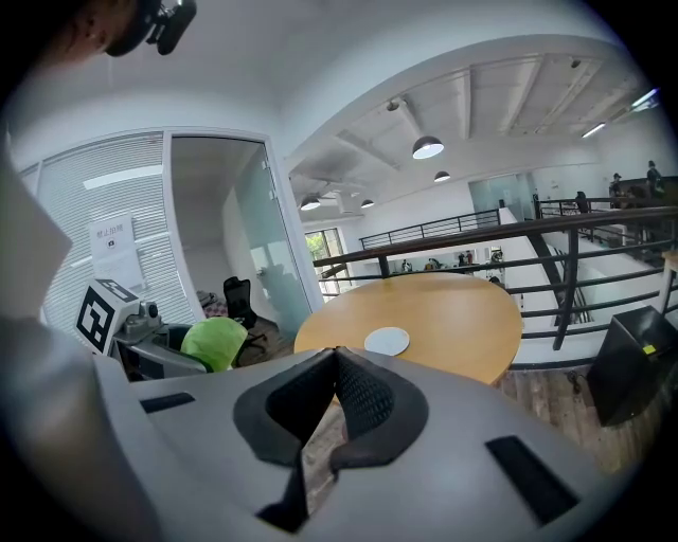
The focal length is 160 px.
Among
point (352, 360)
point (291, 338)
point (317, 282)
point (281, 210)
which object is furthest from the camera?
point (291, 338)

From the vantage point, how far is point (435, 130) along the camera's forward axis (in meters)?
3.452

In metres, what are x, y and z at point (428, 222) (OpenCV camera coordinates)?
(3.696, -1.779, 5.969)

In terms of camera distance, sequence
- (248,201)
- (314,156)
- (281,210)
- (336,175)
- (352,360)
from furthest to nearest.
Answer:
(336,175) > (314,156) > (248,201) > (281,210) > (352,360)

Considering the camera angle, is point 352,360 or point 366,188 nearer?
point 352,360

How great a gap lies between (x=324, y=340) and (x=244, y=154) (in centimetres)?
220.3

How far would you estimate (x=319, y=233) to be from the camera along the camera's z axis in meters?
6.458

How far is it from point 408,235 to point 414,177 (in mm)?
2444

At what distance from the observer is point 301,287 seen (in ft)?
5.175

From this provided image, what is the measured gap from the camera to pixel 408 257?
6.226m

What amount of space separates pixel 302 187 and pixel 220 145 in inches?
151.09

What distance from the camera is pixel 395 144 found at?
410.5cm

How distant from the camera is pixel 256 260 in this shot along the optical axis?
211.0 centimetres

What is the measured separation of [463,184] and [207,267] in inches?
328.86

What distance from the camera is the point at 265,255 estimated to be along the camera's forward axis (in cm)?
189.2

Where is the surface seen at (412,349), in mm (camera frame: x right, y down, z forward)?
(228, 260, 435)

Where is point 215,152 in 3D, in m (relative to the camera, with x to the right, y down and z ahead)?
(-1.363, -1.252, 1.281)

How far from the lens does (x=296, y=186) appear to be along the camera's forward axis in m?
4.618

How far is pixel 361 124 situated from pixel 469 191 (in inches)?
184.87

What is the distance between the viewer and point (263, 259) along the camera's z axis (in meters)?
1.964

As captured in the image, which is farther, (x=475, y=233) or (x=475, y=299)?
(x=475, y=233)

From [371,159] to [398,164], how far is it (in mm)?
1684
